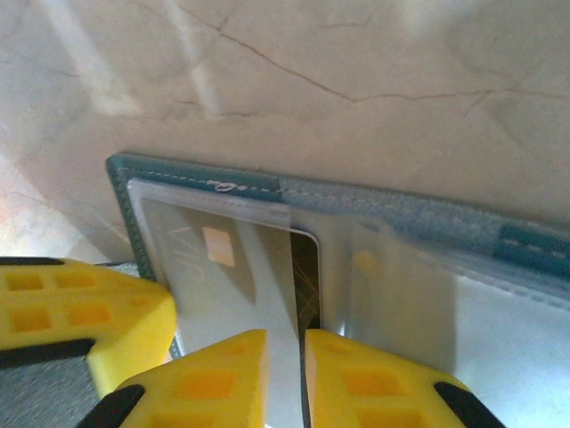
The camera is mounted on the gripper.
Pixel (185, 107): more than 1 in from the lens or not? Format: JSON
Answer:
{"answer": true}
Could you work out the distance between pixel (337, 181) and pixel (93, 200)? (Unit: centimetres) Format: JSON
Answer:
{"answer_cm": 9.2}
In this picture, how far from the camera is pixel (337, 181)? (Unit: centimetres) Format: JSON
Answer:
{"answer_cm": 7.2}
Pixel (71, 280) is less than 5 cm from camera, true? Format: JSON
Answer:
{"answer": false}
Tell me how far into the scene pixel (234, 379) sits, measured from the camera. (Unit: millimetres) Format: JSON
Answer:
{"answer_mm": 66}
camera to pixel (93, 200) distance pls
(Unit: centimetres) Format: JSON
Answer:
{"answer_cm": 12.3}
